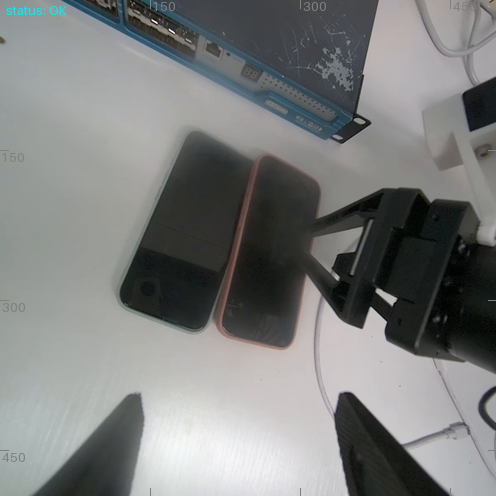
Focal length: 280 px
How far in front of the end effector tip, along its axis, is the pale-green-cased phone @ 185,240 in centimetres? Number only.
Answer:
13.5
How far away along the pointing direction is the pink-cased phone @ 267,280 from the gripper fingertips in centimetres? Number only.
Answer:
13.7
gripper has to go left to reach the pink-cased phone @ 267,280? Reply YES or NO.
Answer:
NO.
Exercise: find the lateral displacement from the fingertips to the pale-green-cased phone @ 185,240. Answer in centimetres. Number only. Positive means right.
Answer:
-4.1
